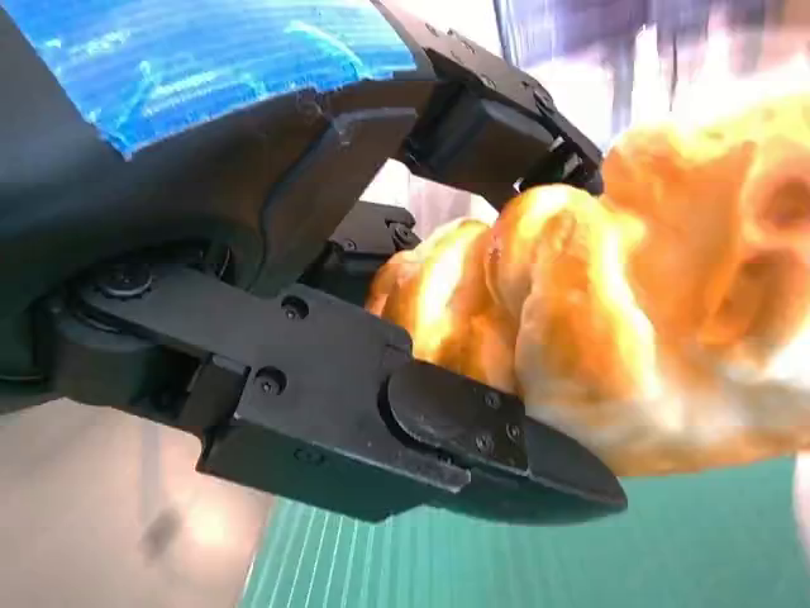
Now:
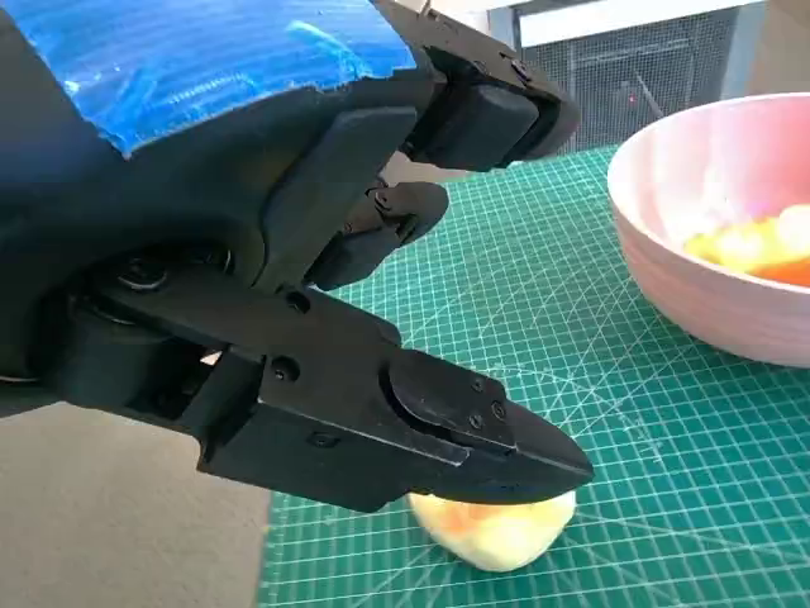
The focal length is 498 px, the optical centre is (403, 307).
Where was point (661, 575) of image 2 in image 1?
out of view
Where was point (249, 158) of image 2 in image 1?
on the gripper
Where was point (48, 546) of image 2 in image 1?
out of view
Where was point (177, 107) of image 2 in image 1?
moved
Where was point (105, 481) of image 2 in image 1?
out of view
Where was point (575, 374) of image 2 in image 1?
out of view
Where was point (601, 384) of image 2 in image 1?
out of view
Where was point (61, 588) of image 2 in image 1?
out of view
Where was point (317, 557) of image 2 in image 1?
out of view
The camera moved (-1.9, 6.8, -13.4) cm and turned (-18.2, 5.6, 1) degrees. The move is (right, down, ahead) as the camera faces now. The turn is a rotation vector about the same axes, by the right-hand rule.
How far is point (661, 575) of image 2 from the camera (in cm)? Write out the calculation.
Match in image 1: out of view, so can't triangulate
Depth by eye ~ 21.3 cm
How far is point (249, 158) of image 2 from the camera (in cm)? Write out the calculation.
Match in image 1: it moves with the camera, so can't triangulate
Depth by eye ~ 6.0 cm
